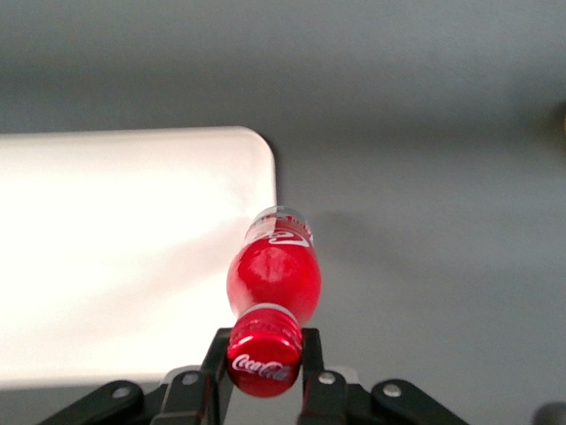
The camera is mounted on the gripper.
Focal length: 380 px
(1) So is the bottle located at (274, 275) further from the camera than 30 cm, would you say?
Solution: no
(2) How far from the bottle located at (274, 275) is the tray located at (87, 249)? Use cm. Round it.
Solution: Best guess: 31 cm.
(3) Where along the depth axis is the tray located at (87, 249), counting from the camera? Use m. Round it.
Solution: Close to 0.40 m.
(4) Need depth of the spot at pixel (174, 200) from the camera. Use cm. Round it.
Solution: Looks like 39 cm.
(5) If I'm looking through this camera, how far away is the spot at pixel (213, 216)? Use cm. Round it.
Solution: Around 39 cm.
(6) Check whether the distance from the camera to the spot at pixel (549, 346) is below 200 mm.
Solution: no
